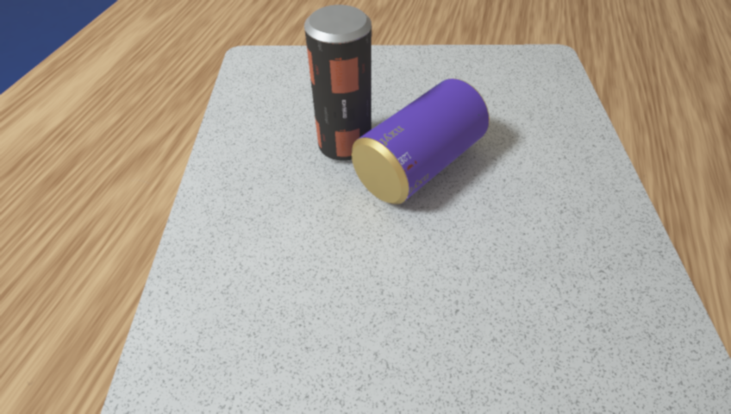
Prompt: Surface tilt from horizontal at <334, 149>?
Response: About 90°

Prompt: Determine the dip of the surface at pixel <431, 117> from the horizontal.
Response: About 15°

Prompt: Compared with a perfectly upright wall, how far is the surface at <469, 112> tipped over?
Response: About 46°

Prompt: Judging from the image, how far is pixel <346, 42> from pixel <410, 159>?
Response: About 4.0 inches

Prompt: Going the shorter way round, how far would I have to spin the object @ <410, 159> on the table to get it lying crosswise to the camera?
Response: About 46°

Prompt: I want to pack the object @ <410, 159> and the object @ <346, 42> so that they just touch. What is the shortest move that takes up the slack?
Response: About 0.4 inches

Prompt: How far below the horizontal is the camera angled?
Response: About 50°

